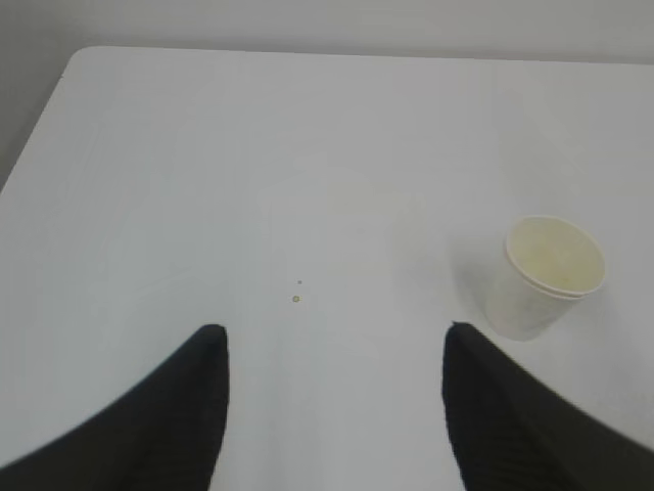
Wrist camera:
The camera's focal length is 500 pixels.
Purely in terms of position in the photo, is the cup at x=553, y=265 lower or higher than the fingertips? higher
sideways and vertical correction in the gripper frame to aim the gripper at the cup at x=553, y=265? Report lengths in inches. 7.1 in to the right; 4.0 in down
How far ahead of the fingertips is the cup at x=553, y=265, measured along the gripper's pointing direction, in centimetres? 27.2 cm
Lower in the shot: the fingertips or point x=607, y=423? point x=607, y=423
